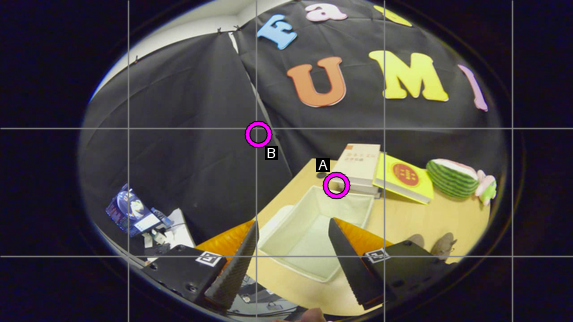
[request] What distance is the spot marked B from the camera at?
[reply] Roughly 925 mm.
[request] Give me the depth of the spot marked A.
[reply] Roughly 601 mm.
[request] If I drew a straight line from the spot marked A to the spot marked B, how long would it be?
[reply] Roughly 623 mm.
